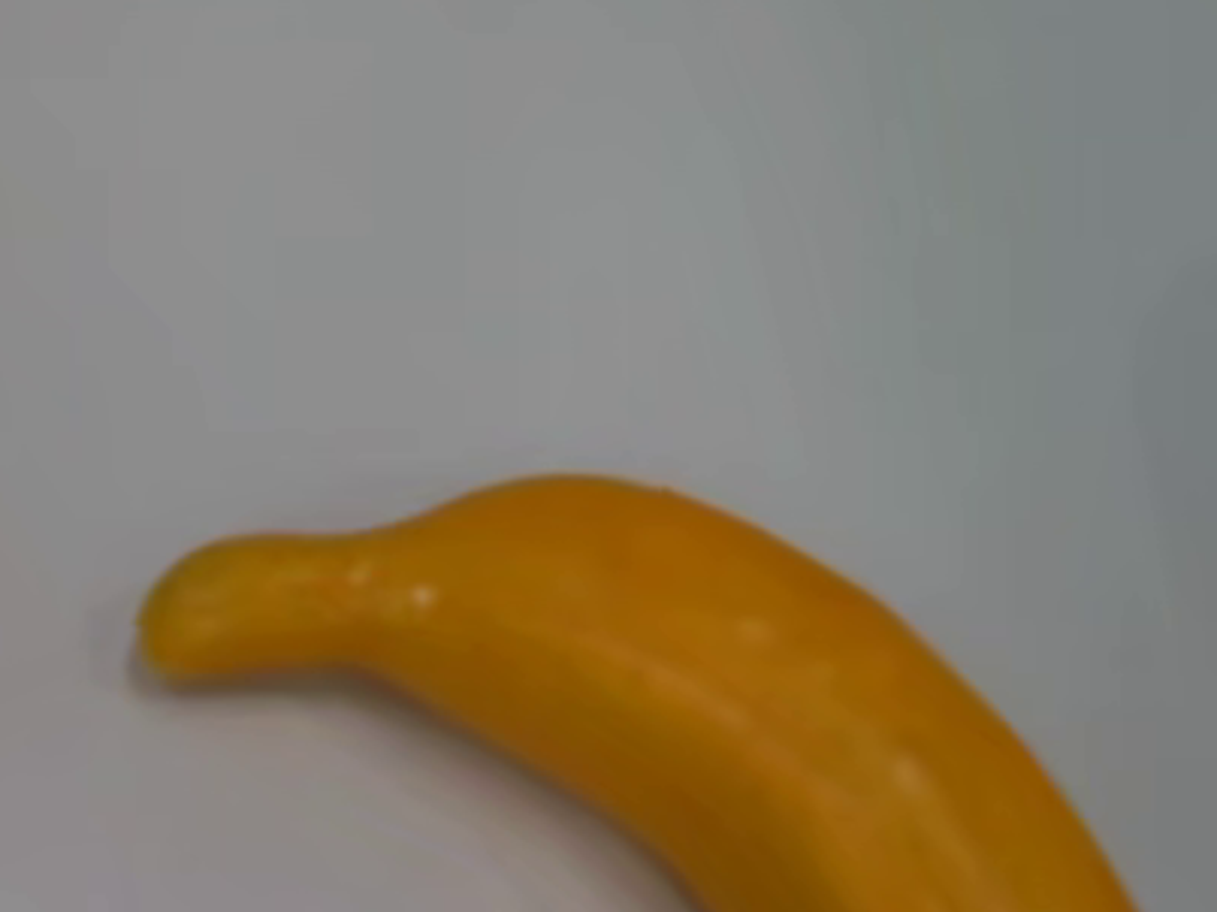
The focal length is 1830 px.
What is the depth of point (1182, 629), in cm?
28.6
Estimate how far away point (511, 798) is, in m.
0.23
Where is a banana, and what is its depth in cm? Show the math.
Location: (693, 687)
Opposite edges: (613, 817), (741, 520)
Size in the image = √((741 - 613)² + (817 - 520)²) = 323 px
Physical size ≈ 3.9 cm
Depth = focal length × physical size / size in the image = 1830 × 3.9 / 323 = 22.1 cm
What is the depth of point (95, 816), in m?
0.21
